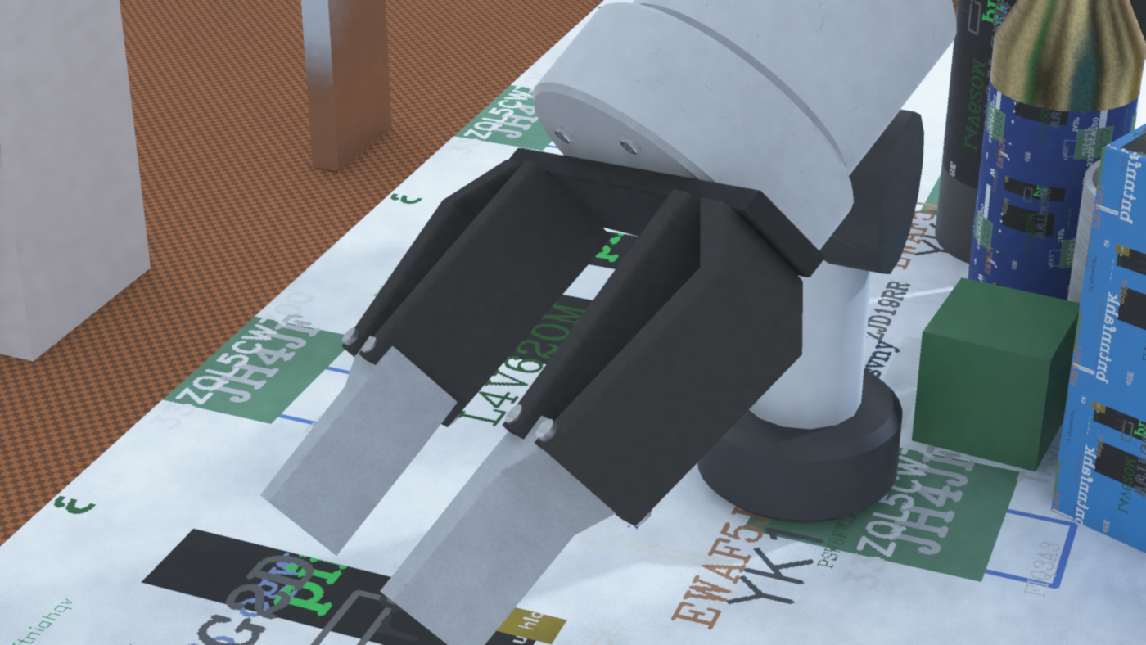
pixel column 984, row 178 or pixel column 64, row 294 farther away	pixel column 64, row 294
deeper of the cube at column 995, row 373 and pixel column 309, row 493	the cube at column 995, row 373
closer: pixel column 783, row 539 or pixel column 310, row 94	pixel column 783, row 539
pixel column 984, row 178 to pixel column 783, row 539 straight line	21.4 cm
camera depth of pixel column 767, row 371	39.1 cm
